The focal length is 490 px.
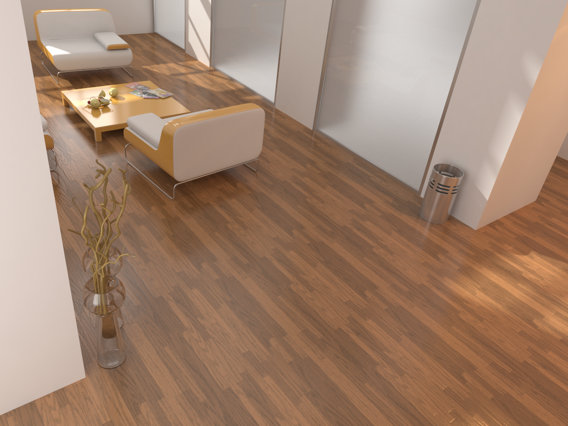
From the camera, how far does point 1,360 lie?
217 centimetres

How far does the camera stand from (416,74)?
13.8ft

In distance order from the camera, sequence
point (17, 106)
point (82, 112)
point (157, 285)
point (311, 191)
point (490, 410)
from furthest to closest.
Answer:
point (82, 112) → point (311, 191) → point (157, 285) → point (490, 410) → point (17, 106)

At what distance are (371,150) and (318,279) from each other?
1934 millimetres

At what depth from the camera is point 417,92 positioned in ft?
14.0

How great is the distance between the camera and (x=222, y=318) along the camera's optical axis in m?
2.99

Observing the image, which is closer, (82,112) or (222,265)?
(222,265)

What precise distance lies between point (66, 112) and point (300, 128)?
2481 mm

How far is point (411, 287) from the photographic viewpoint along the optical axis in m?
3.43

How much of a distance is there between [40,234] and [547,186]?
4.73m

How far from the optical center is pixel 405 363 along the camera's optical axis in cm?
286

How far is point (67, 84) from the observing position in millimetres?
5799

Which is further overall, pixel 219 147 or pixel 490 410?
pixel 219 147

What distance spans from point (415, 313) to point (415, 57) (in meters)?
2.21

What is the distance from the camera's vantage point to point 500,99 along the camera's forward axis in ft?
12.0

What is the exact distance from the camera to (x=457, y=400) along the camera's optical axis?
2684mm

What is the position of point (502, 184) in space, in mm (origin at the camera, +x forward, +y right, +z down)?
(3999, 1779, -232)

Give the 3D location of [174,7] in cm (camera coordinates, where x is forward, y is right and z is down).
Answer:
(726, -162, -303)

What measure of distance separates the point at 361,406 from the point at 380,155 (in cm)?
277

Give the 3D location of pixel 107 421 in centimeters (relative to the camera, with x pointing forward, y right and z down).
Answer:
(236, -85, 100)

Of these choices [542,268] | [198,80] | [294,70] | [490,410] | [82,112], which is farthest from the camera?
[198,80]

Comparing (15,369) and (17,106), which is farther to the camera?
(15,369)

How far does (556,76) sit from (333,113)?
2.15 metres
